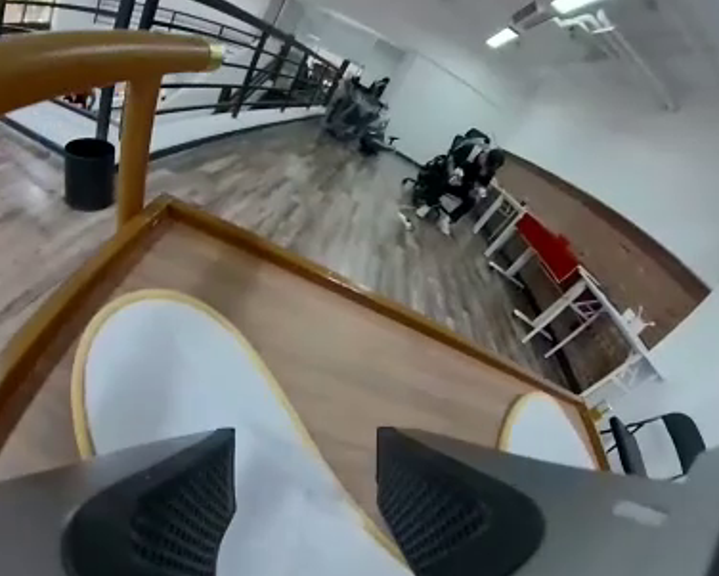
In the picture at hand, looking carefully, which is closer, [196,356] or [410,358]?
[196,356]

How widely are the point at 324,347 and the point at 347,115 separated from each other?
454.8 centimetres

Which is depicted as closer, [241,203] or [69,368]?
[69,368]

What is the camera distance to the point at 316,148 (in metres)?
3.18

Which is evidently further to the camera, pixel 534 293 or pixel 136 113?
pixel 534 293

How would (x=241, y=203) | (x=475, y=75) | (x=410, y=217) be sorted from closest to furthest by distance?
(x=241, y=203), (x=410, y=217), (x=475, y=75)

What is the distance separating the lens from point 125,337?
0.371 ft

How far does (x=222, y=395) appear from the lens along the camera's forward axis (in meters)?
0.12

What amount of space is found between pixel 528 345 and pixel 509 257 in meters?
1.95

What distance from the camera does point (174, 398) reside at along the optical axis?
0.11m

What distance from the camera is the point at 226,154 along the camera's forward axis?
190.0cm

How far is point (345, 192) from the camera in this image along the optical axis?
255.6 cm

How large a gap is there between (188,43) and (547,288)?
151.86 inches

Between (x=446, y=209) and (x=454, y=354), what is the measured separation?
159.11 inches

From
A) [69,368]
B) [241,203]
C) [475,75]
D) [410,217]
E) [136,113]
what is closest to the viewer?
[69,368]

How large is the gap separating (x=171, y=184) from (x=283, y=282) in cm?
152.8

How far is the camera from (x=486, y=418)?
0.865 ft

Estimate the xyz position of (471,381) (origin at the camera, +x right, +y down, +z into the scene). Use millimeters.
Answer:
(117, 95, 288)

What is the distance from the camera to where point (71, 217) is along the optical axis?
31.66 inches

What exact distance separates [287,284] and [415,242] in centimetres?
247.7

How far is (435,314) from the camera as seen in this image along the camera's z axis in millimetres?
1843

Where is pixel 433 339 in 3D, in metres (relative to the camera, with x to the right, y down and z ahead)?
(0.076, 0.053, 0.297)

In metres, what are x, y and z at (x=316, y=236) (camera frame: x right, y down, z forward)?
(-0.253, -0.313, 1.703)
